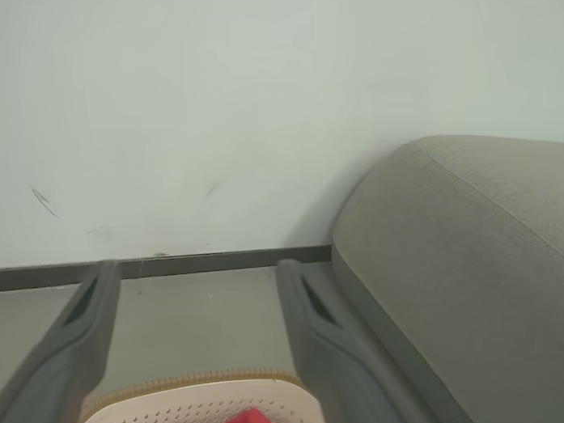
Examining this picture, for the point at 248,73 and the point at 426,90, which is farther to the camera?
the point at 426,90

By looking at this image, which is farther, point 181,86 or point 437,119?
point 437,119

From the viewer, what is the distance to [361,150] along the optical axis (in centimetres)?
72.8

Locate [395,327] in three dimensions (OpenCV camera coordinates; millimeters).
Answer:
(172, 182, 656)

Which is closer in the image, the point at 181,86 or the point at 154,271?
the point at 181,86

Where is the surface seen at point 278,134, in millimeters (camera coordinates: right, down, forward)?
(-6, -118, 627)

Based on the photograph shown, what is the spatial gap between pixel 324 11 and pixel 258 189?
284 mm

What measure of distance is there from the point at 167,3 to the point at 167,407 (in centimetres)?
45.1

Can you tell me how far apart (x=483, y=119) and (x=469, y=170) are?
0.258m

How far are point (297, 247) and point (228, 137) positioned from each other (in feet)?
1.060

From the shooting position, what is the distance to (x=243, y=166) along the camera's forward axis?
2.094 feet

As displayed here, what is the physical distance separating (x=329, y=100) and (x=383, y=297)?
1.046ft

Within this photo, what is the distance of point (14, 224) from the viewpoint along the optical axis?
1.685 ft

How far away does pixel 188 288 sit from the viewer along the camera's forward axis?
2.315 ft

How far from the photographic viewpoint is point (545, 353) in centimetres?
48.0

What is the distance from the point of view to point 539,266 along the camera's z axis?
19.69 inches

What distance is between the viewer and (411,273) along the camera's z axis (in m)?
0.622

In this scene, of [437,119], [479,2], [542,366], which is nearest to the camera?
[542,366]

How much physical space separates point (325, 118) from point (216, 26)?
0.236 metres

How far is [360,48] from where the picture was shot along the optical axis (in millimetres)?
594

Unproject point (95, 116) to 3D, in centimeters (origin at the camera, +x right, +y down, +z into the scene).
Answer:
(-23.7, -12.3, 47.7)

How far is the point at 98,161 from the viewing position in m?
0.517

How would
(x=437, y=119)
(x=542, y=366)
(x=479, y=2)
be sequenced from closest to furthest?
(x=542, y=366)
(x=479, y=2)
(x=437, y=119)
